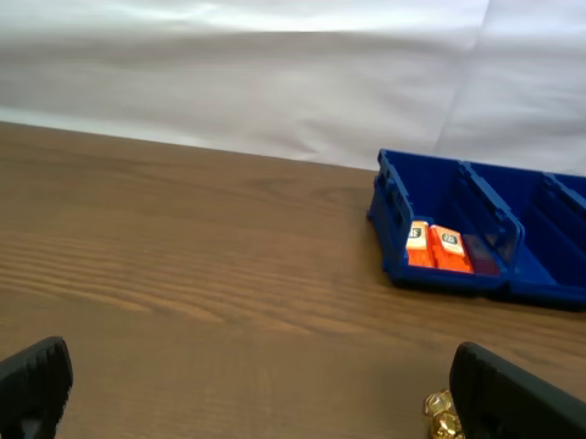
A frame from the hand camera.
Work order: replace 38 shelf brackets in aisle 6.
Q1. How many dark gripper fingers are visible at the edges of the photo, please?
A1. Two gripper fingers.

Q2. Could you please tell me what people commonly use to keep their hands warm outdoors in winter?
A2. Gloves or mittens.

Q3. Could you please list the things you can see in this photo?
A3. I can see blue plastic bins, small orange-and-white packs, a shiny gold item, a wooden surface, a white backdrop and two dark gripper fingers.

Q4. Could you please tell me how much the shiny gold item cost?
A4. Sorry, the photo can't show that.

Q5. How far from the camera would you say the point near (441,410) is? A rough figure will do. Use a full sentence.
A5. The point near (441,410) is at a depth of 273 mm.

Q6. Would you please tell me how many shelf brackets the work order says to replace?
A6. The work order says to replace 38 shelf brackets.

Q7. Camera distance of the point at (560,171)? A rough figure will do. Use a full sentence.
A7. The camera sees the point at (560,171) at a depth of 631 mm.

